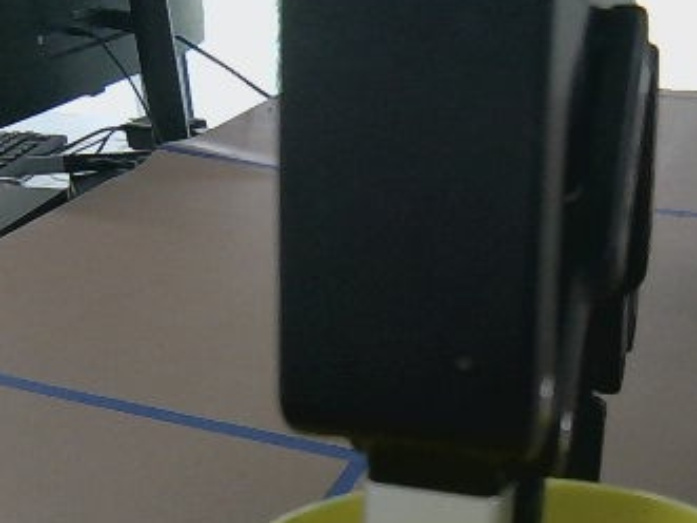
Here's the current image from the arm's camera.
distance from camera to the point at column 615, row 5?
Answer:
144 mm.
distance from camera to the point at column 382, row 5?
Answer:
110 mm.
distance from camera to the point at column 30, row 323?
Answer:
671 mm.
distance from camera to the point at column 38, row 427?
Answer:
554 mm.
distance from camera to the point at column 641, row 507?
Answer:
143 mm.
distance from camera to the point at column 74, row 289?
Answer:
716 mm.
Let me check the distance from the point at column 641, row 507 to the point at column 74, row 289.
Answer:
621 mm.
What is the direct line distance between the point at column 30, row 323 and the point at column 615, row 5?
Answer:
590 mm.
